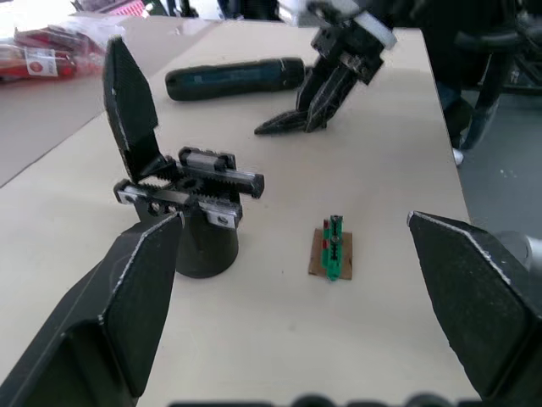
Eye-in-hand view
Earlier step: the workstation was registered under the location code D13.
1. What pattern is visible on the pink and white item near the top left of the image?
The pink and white item bears a striped pattern.
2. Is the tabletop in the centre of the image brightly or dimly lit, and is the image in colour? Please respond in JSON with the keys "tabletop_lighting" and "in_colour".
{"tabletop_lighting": "bright", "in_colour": true}
3. Need the closer of the point at (233, 78) and pixel (190, 255) to the camera.
Pixel (190, 255).
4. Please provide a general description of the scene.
The photograph shows a pale tabletop viewed from between two dark gripper fingers. A black mechanical gripper-like device stands on the left, a small green item on a brown square piece lies near the centre, and a dark cylindrical object rests farther back beside another black robotic gripper. Red items in clear plastic are visible at the upper left.
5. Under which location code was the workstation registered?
The workstation was registered under the location code D13.
